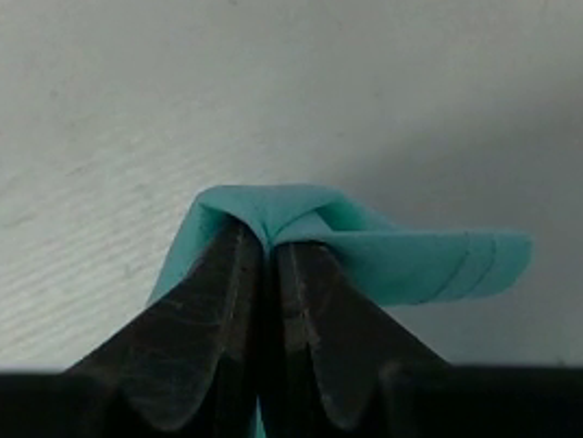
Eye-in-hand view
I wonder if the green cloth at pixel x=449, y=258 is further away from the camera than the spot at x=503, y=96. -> no
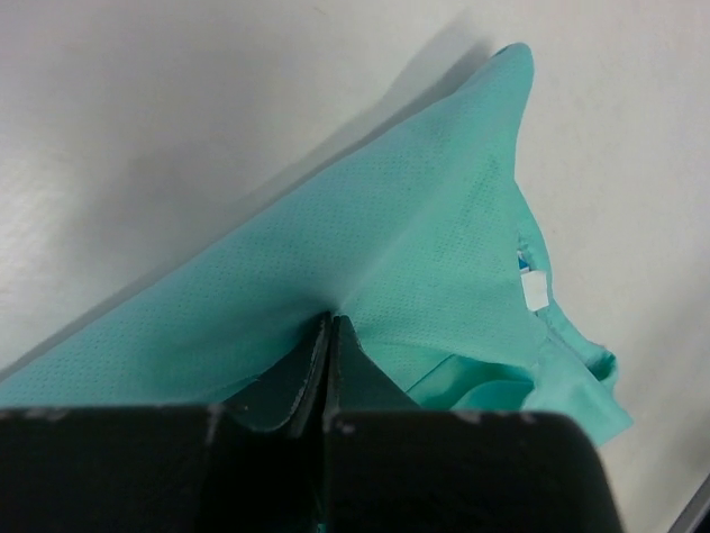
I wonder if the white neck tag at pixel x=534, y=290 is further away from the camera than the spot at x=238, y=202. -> yes
